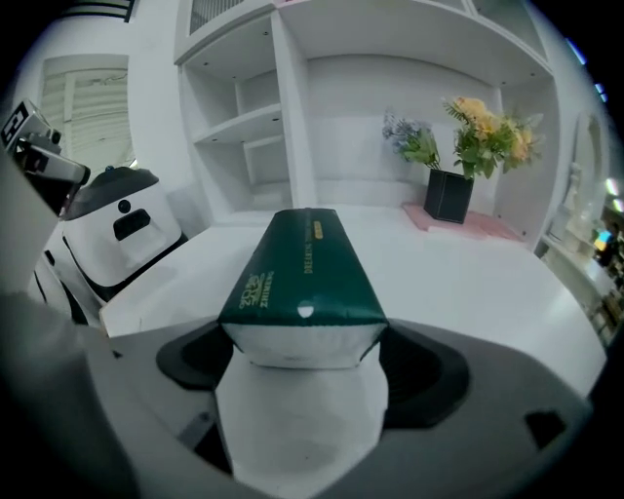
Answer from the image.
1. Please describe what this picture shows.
A gripper holds a dark green package with gold lettering above a white desk with shelving, on which a black vase of yellow and blue flowers stands, while white robotic equipment is visible to the left.
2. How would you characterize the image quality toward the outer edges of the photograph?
The outer edges are darkened and blurred, with noticeable wide-angle distortion.
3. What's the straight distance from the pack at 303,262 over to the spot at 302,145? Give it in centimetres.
31.4 cm
